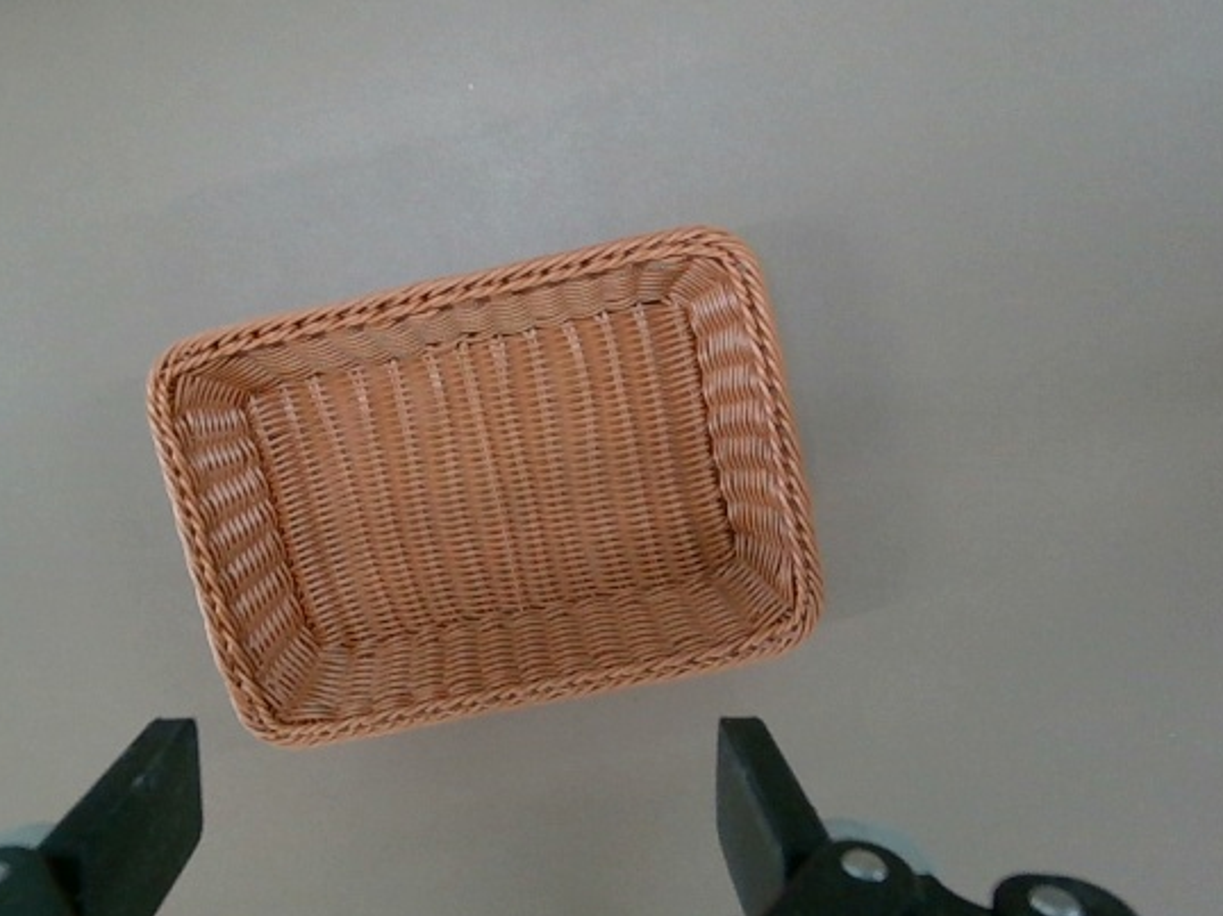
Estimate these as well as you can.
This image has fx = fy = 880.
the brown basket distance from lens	0.540 metres.
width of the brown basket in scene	0.239 metres.
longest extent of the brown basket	0.339 metres.
